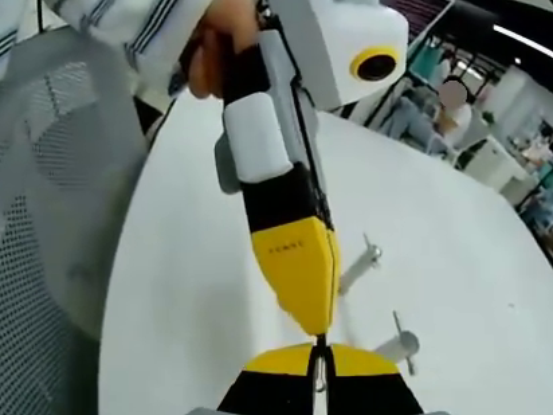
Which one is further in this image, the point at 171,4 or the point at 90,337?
the point at 90,337

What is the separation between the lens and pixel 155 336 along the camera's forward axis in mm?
172

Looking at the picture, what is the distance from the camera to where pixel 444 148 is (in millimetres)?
1861

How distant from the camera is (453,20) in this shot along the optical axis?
1.31 meters

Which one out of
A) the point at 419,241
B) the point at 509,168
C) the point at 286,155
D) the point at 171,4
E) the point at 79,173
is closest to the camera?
the point at 286,155

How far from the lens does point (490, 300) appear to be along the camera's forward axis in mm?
345

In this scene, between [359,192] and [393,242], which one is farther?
[359,192]

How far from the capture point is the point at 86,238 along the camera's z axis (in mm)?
194

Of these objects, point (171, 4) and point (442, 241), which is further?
point (442, 241)

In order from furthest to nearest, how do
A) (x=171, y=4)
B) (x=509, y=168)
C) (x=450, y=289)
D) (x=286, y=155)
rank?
(x=509, y=168) → (x=450, y=289) → (x=171, y=4) → (x=286, y=155)

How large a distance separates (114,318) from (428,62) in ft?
6.59

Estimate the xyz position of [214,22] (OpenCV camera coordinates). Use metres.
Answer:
(-0.039, -0.105, 0.135)

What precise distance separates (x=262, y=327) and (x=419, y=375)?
0.16 m

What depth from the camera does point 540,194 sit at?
2.63m

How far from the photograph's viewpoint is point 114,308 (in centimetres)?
17.4

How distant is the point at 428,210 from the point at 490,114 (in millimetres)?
4176

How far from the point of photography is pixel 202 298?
20.8cm

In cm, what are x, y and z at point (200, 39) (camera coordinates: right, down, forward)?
(-4.8, -9.9, 14.4)

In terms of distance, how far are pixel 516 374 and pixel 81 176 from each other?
0.56 meters

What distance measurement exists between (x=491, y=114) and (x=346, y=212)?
14.654ft

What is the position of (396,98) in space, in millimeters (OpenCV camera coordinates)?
(915, -869, 1977)

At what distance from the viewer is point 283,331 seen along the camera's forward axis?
212 millimetres

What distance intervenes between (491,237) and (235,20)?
67.6 cm
